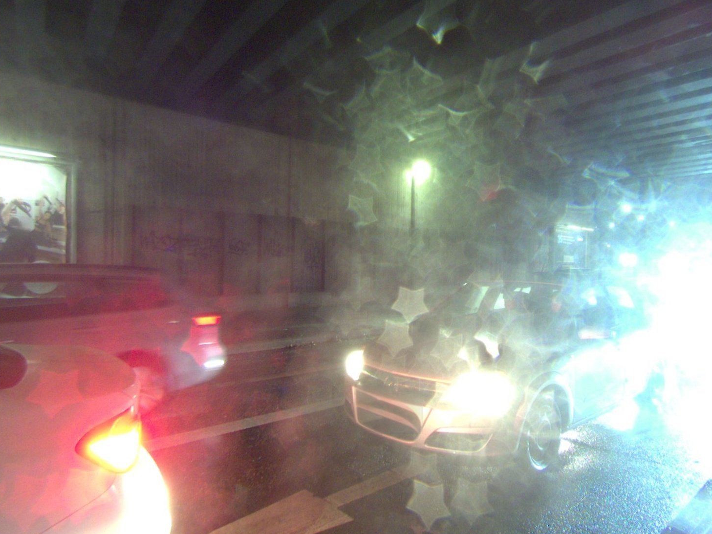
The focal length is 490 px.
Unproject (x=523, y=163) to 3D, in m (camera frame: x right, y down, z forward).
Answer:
(6.41, -3.82, 18.56)

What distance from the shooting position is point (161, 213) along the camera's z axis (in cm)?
1095

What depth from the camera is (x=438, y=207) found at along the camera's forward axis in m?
17.6

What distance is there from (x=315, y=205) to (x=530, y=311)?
9.33 m

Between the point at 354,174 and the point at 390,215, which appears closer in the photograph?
the point at 354,174

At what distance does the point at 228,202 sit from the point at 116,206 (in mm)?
2600

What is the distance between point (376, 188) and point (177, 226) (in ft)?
21.7

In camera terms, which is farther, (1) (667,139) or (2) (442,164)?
(2) (442,164)

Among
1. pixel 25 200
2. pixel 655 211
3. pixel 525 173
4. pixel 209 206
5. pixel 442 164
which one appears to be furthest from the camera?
pixel 655 211

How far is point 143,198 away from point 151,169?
26.1 inches

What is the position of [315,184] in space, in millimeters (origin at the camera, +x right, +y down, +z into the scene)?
(-1156, -2263, 13839)

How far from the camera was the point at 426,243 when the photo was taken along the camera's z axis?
1721 cm

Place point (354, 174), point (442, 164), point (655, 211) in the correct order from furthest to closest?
point (655, 211)
point (442, 164)
point (354, 174)

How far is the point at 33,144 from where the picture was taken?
365 inches

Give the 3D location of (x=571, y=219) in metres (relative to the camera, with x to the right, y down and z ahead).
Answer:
(11.12, -2.38, 25.01)

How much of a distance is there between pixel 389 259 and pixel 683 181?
49.4ft

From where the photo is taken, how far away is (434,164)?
19321 mm

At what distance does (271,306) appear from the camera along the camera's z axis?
12927 mm

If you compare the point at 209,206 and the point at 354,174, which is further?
the point at 354,174

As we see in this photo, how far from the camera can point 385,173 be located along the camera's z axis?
51.6ft

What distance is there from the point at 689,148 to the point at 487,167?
673 centimetres

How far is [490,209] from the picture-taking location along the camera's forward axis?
1991 centimetres

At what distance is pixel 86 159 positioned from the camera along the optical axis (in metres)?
9.89
